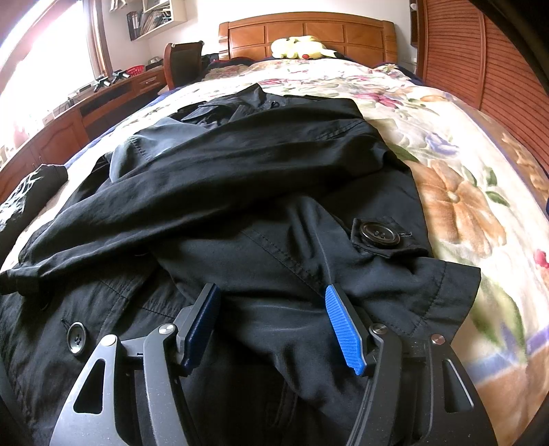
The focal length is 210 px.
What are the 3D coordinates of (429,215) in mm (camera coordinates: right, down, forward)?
(138, -16, 155)

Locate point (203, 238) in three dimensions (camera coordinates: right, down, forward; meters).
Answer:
(-0.046, 0.003, 0.140)

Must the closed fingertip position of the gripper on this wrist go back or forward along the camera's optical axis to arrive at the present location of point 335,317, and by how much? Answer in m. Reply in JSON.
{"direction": "back", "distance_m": 0.035}

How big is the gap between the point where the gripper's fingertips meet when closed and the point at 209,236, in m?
0.057

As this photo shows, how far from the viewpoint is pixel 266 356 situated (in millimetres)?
95

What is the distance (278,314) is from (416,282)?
8.1 centimetres

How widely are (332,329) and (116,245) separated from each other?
0.514ft

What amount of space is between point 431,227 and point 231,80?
1.107 m

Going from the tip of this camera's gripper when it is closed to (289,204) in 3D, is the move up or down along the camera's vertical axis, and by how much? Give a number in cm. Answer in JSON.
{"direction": "up", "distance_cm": 5.8}

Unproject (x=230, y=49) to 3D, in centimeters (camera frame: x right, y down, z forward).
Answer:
(-33.5, -145.7, 122.7)

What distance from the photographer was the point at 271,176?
158 millimetres

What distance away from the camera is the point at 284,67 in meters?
1.008

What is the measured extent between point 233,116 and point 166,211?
0.730 feet

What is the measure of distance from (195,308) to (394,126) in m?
0.377

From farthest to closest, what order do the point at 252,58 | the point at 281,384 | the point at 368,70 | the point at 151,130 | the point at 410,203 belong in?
the point at 252,58 > the point at 368,70 > the point at 151,130 > the point at 410,203 > the point at 281,384

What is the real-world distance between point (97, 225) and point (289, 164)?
172 millimetres

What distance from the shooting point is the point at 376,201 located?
164mm

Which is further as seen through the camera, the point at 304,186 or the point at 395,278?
the point at 304,186

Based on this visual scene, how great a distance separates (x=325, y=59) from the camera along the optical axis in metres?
1.001

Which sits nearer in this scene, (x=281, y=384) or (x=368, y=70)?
(x=281, y=384)

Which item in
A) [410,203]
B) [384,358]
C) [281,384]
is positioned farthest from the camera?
[410,203]

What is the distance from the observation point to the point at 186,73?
995 mm

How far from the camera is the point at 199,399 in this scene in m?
0.080

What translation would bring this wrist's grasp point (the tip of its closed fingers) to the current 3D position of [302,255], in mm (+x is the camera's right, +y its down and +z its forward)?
(17, -24, 2)

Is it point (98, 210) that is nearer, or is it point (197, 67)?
point (98, 210)

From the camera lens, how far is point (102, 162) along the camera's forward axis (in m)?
0.255

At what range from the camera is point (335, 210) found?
0.520ft
